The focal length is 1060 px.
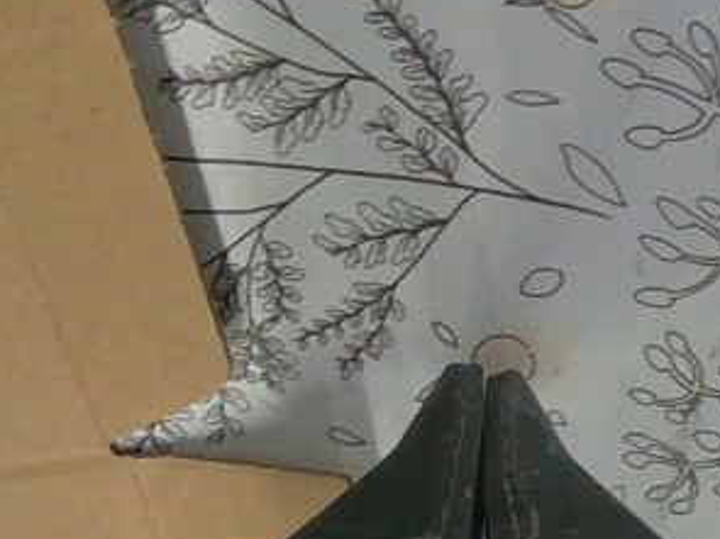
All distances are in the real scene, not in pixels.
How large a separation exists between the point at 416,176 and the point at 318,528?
0.067 m

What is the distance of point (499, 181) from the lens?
142 mm

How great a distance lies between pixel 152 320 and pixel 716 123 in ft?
0.275

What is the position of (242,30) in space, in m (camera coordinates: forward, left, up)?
(0.142, 0.015, 0.032)

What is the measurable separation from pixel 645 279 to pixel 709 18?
0.120 ft

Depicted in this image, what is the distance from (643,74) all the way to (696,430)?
0.176ft

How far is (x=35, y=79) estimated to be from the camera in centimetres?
14.6

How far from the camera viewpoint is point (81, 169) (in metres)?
0.149

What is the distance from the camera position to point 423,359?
15.5 cm

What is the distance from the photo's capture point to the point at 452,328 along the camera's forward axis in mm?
152

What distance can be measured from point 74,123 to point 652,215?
0.079 m

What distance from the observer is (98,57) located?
144mm

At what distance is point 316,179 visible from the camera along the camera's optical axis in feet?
0.486

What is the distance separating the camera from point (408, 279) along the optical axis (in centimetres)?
15.1

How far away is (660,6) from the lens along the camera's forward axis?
5.08 inches

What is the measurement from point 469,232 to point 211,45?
0.141 feet

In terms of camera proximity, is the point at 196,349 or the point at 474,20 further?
the point at 196,349

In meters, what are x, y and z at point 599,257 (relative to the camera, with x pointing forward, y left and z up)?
(0.144, -0.033, 0.002)

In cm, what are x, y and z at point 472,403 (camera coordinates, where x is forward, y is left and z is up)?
(12.3, -1.3, -1.6)
